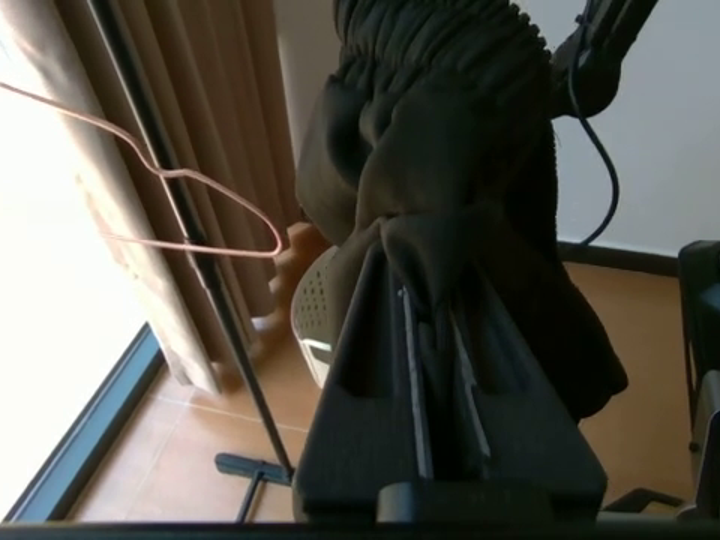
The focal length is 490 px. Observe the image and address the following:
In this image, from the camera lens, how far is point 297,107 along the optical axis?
1.611m

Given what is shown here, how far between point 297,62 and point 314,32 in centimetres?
11.2

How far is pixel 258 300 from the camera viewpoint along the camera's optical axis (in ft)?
4.840

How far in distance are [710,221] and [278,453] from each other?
1386mm

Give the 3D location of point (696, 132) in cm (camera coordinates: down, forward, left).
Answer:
(-36.6, 124.6, -89.8)

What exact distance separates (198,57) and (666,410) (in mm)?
1439

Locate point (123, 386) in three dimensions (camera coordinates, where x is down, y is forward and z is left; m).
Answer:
(0.327, 1.393, 0.661)

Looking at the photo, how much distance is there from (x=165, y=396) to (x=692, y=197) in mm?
1628

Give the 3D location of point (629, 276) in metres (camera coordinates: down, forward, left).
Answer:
(0.023, 1.593, -0.908)

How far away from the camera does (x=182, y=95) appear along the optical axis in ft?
3.451

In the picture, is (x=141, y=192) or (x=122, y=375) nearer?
(x=141, y=192)

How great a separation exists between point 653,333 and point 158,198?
1405 millimetres

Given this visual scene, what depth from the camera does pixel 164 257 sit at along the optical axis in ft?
3.448

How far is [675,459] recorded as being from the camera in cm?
116.2

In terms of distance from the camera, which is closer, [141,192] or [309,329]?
[141,192]

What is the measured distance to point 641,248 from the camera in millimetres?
1540

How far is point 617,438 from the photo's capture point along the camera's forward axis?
3.984 feet

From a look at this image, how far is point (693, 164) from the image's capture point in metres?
1.306

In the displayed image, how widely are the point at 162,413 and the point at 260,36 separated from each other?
3.467ft

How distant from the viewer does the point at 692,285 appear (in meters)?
0.591
